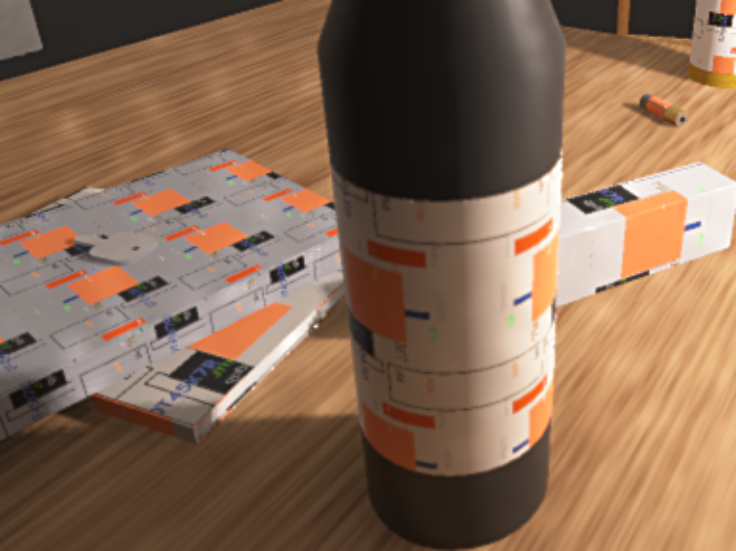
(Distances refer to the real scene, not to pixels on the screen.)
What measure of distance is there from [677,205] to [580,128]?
22.5 centimetres

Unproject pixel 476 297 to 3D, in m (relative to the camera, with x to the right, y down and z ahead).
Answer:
(0.034, 0.007, 0.241)

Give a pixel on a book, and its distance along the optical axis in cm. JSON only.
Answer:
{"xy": [72, 314], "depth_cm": 40.8}

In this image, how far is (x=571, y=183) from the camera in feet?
1.79

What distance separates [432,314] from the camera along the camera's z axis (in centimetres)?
24.6

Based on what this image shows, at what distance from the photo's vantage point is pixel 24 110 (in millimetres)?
739

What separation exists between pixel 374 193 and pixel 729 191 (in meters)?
0.29

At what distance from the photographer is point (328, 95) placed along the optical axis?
0.753 ft

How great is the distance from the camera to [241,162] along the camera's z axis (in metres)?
0.54

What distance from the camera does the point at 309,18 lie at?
96.1cm

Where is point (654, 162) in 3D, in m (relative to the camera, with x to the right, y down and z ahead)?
(0.218, -0.085, 0.564)

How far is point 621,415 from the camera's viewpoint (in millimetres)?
351

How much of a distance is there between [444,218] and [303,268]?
0.22m

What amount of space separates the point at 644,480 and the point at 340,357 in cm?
16.3

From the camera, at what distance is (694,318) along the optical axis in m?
0.40
